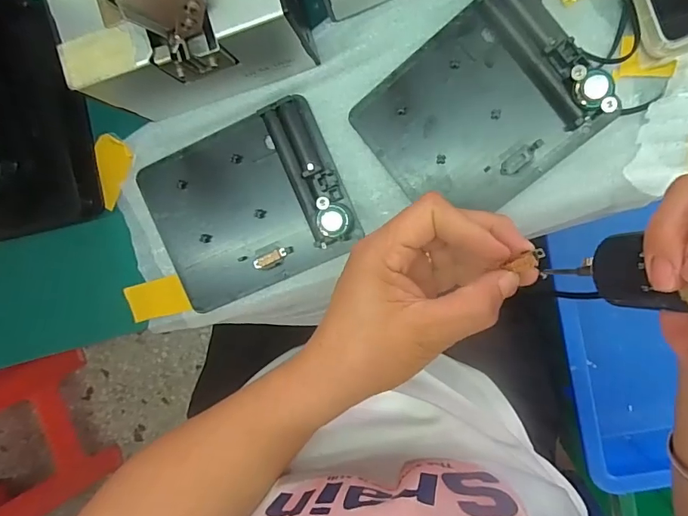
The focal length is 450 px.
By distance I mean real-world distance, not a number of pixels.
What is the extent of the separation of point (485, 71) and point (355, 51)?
0.274 feet

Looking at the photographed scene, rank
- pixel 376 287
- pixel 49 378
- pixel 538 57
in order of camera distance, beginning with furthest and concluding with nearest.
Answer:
pixel 49 378 → pixel 538 57 → pixel 376 287

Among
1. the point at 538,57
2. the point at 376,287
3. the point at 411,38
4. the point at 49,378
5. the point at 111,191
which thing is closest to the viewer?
the point at 376,287

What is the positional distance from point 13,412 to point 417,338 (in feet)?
4.625

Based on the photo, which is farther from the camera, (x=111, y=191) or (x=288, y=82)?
(x=111, y=191)

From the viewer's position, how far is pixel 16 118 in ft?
0.910

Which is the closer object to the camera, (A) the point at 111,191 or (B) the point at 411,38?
(B) the point at 411,38

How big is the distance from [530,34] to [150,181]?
266 mm

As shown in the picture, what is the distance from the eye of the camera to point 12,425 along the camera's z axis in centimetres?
123.2

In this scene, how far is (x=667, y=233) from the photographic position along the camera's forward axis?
0.514 feet

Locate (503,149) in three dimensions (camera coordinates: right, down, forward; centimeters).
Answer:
(10.1, -6.9, 28.0)

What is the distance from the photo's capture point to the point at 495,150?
0.924 feet

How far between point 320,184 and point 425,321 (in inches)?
4.91

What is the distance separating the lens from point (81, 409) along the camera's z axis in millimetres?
1180

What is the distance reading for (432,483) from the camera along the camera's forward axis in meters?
0.236

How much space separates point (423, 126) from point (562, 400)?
1.093 ft

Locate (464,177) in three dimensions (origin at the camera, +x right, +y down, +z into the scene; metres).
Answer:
(0.079, -0.052, 0.288)

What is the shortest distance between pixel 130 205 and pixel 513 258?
0.262 metres

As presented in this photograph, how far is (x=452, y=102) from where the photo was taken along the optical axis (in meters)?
0.283

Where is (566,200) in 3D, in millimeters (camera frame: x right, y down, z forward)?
(141, -36, 277)

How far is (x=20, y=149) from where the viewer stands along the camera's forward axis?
0.274 meters

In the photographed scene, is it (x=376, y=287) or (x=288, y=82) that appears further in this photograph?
(x=288, y=82)

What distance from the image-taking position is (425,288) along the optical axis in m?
0.267
